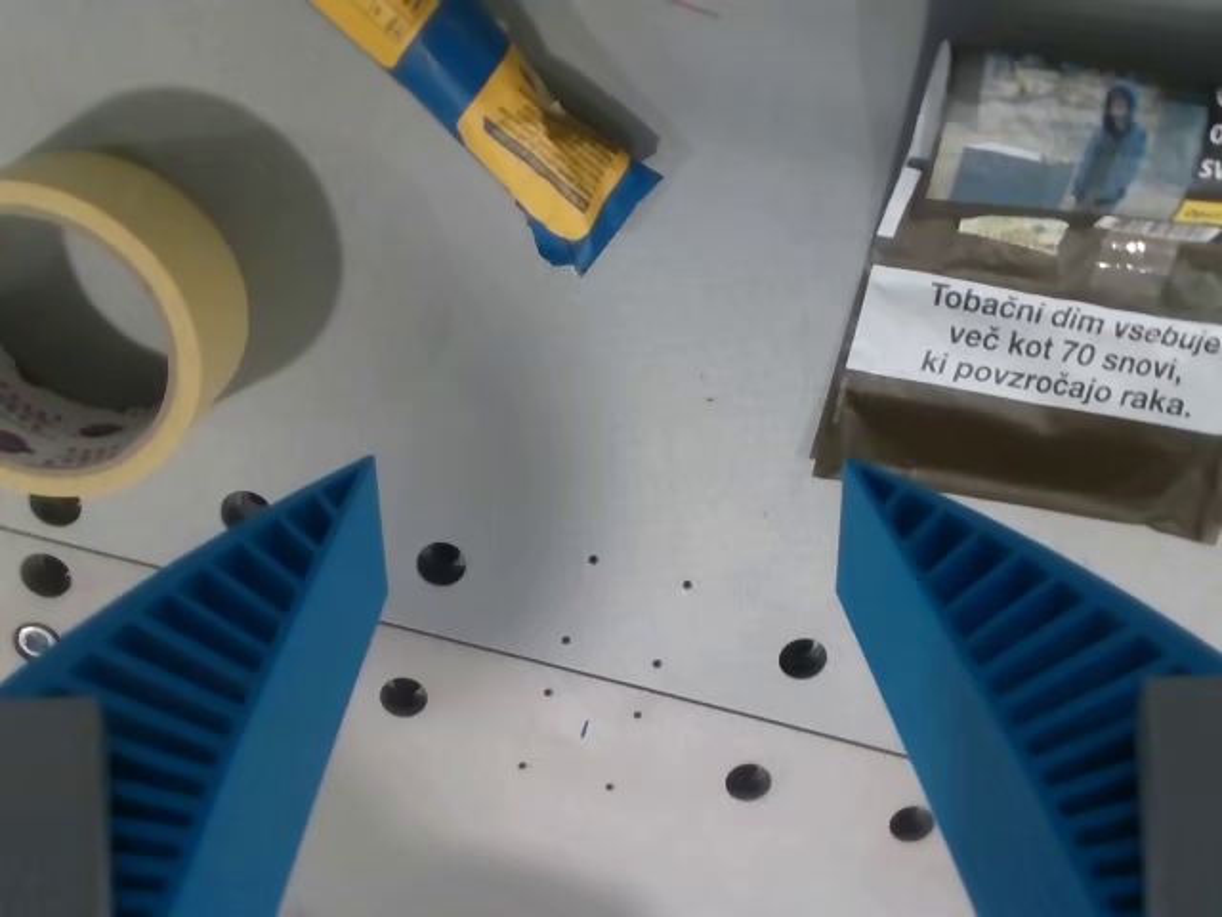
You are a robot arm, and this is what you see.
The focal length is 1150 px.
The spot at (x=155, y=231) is 3.7cm above the tabletop.
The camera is 36.6cm above the tabletop.
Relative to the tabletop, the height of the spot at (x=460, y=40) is 3.1cm.
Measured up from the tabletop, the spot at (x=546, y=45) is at 0.0cm.
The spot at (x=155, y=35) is 0.0cm above the tabletop.
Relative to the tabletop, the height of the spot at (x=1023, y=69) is 2.7cm.
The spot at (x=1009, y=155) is 2.7cm above the tabletop.
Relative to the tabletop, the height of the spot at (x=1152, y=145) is 3.2cm.
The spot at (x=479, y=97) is 3.2cm above the tabletop.
